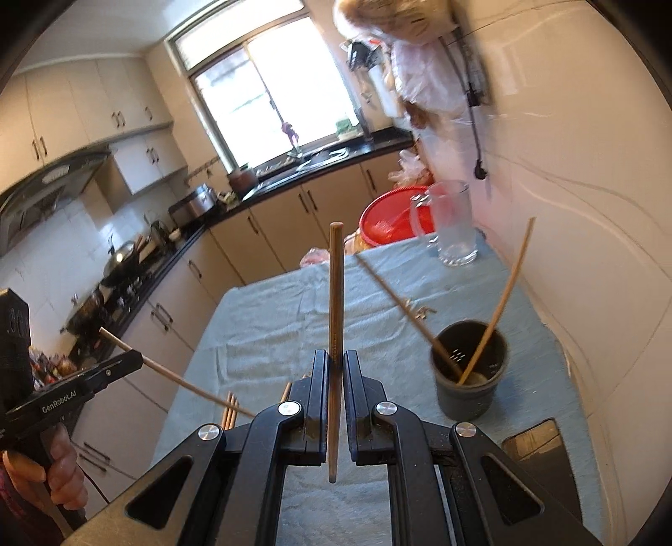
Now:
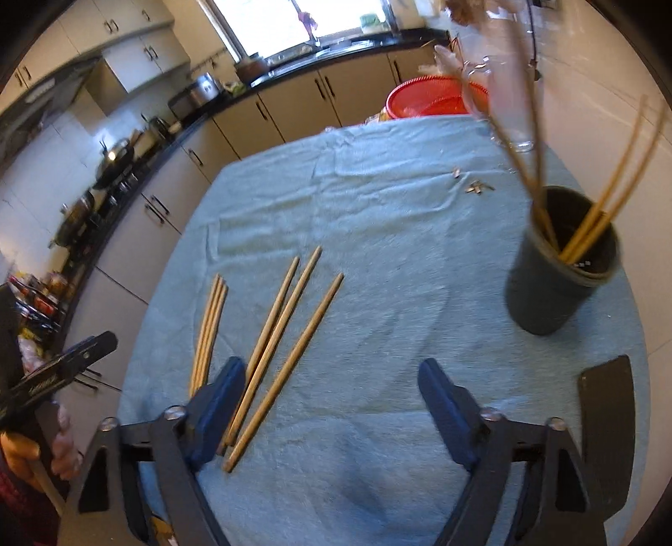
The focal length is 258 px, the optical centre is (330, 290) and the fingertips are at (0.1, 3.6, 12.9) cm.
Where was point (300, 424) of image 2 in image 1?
[297, 495]
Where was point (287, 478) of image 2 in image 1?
[290, 530]
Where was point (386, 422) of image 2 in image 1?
[355, 490]
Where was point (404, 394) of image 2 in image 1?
[366, 472]
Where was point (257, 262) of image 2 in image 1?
[260, 385]
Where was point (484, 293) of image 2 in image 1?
[422, 399]
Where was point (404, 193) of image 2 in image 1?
[366, 328]
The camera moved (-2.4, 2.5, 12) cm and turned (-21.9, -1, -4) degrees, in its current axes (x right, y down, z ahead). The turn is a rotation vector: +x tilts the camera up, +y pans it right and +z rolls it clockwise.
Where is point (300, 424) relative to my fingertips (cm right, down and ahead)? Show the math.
Match in image 1: (297, 495)
Lens distortion: too large to triangulate
Estimated depth ≈ 20.3 cm
Right of the camera ≈ -2.6 cm
Down from the camera ≈ 11.7 cm
Offset = (right, down, depth) − fingertips = (-2.6, 11.7, 20.3) − (0.1, 3.6, 12.9) = (-2.7, 8.1, 7.4) cm
Would closing now pinch that exact spot? no
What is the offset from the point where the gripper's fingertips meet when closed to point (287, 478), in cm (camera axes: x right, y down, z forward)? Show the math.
Match in image 1: (290, 530)
Lens distortion: too large to triangulate
Estimated depth ≈ 17.9 cm
Right of the camera ≈ -3.7 cm
Down from the camera ≈ 16.3 cm
Offset = (right, down, depth) − fingertips = (-3.7, 16.3, 17.9) − (0.1, 3.6, 12.9) = (-3.8, 12.7, 5.0) cm
Would closing now pinch that exact spot? no
